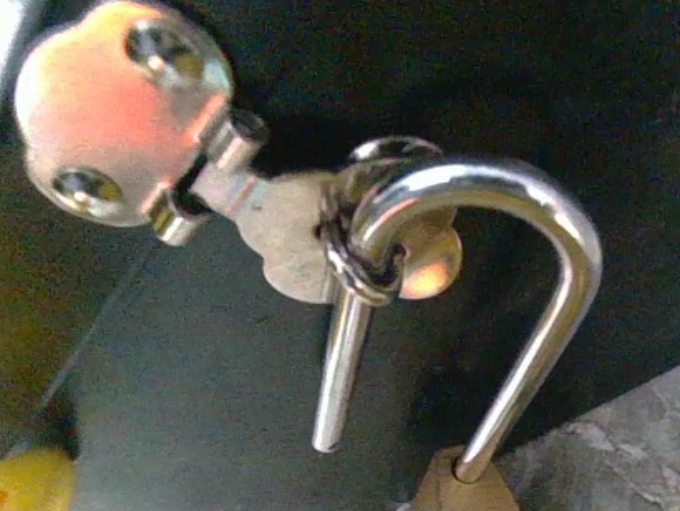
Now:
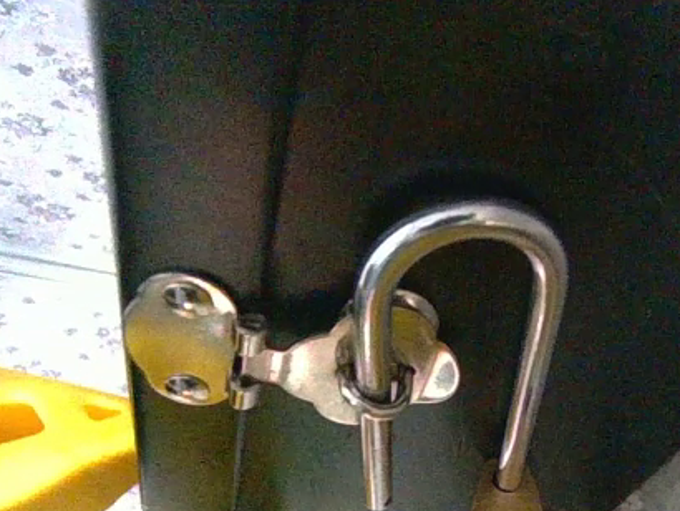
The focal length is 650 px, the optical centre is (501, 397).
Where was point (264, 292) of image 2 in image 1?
moved
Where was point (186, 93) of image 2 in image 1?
out of view
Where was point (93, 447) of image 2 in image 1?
out of view
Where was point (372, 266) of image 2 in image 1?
moved
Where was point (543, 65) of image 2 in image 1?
out of view
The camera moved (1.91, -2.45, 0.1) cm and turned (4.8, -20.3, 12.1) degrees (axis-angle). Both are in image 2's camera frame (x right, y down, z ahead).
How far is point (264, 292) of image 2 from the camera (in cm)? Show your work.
Same point in image 1: it moved, so can't triangulate
Depth by eye ≈ 7.4 cm
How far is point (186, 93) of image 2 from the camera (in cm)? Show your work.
Same point in image 1: out of view, so can't triangulate
Depth by eye ≈ 5.5 cm
